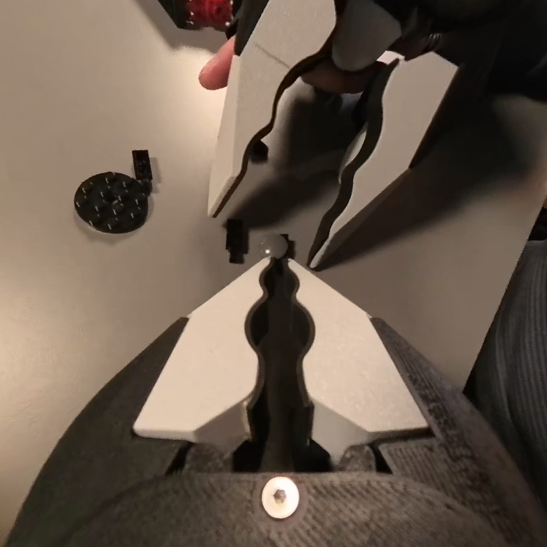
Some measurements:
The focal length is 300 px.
<question>Going by depth from the camera, is the spot at <63, 62> the nearer one relative to the spot at <41, 221>?
A. Yes
B. No</question>
<answer>B</answer>
<question>Going by depth from the camera, is the spot at <190, 302> the nearer one relative to the spot at <498, 278>?
A. Yes
B. No</question>
<answer>A</answer>
<question>Going by depth from the camera, is the spot at <171, 7> the nearer one relative to the spot at <542, 460>?
A. No
B. Yes</question>
<answer>A</answer>
<question>Measure the spot at <171, 7> to the spot at <434, 213>, straight line.
A. 14.7 centimeters
B. 20.8 centimeters
C. 29.4 centimeters
D. 10.4 centimeters</question>
<answer>B</answer>
<question>Determine whether the spot at <434, 213> is positioned at a distance of less than 30 centimeters from the camera.
A. No
B. Yes</question>
<answer>B</answer>
